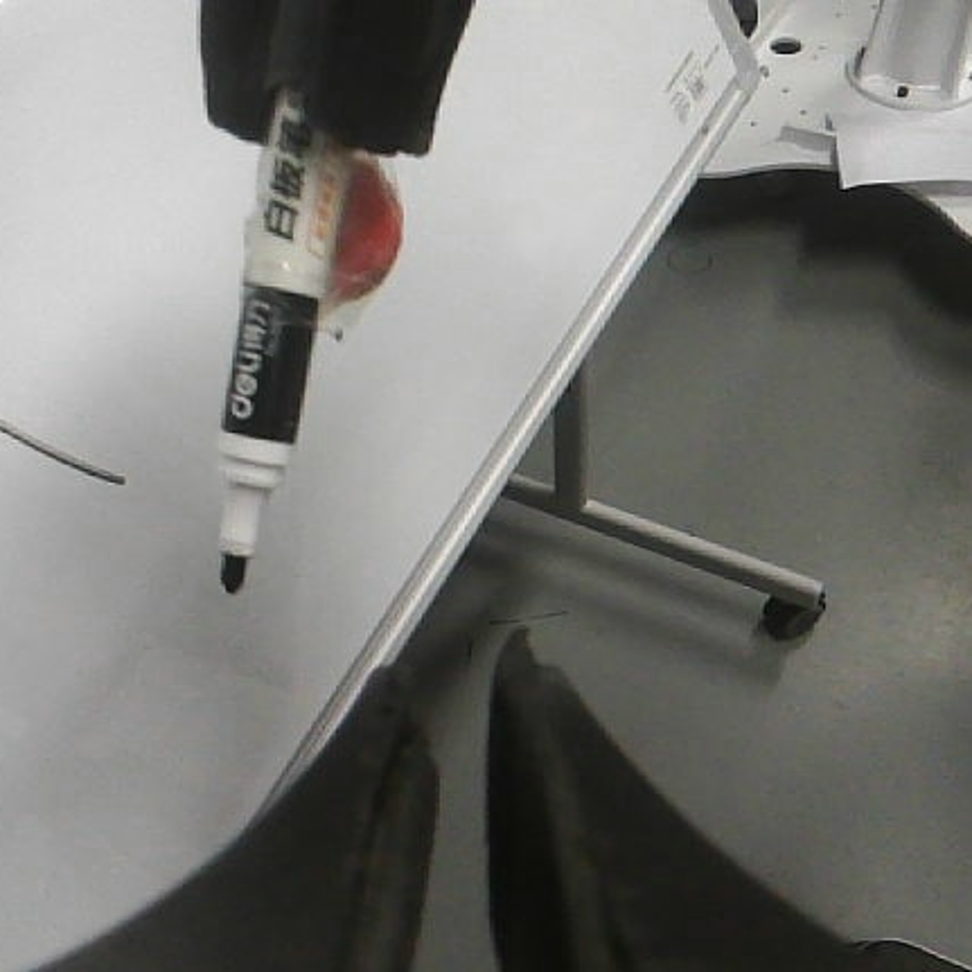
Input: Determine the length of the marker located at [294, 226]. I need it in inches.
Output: 3.6 in
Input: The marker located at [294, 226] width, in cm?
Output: 1.4 cm
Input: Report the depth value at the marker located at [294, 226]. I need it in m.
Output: 0.201 m
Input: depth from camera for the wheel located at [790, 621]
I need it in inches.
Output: 52.5 in
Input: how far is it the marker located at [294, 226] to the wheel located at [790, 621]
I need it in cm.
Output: 122.3 cm
